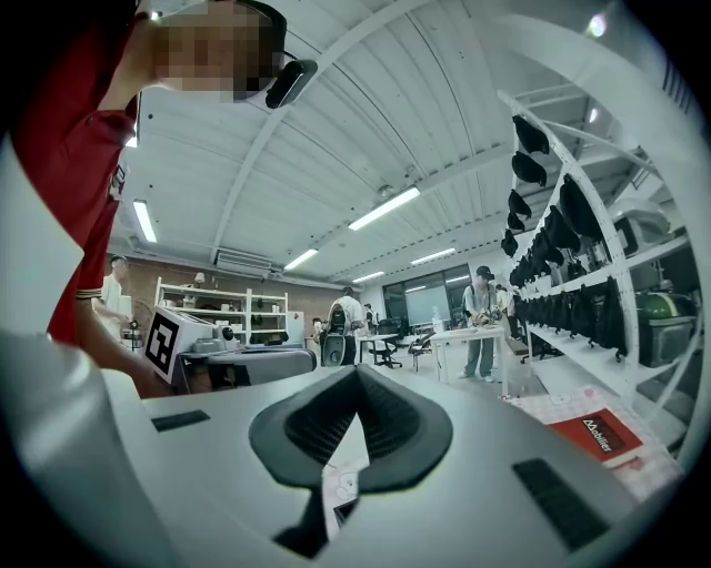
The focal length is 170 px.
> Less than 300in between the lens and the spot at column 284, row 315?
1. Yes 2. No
1. Yes
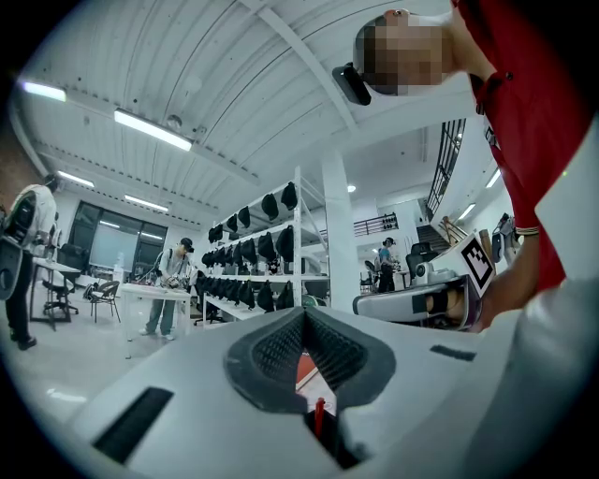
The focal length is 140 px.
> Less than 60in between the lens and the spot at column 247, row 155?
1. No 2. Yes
1. No
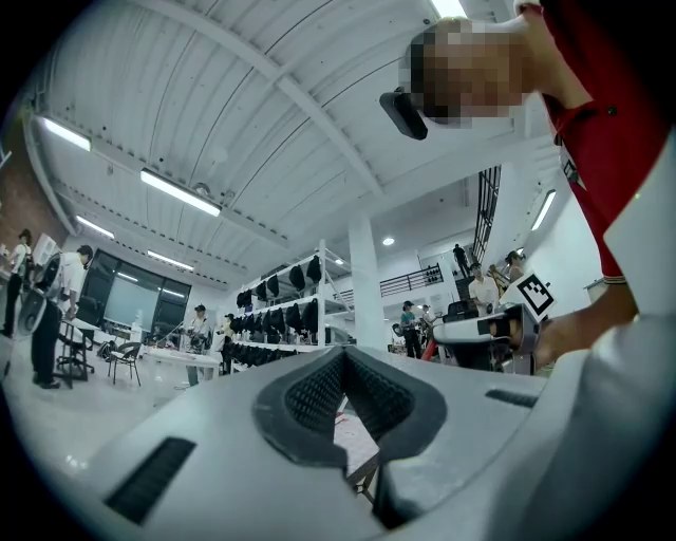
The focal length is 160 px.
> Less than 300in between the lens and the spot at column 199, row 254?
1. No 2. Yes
2. Yes
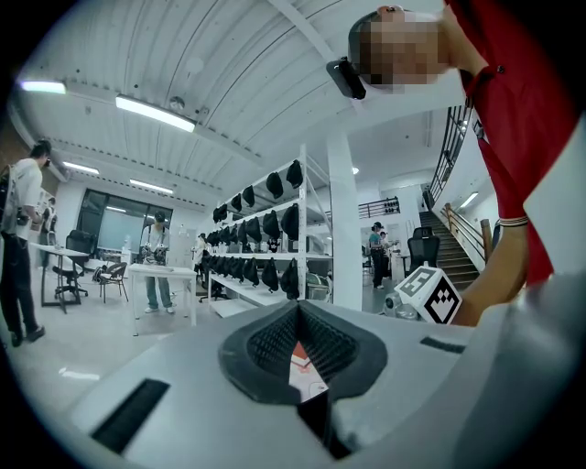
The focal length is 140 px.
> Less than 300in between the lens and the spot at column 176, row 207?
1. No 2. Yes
2. Yes
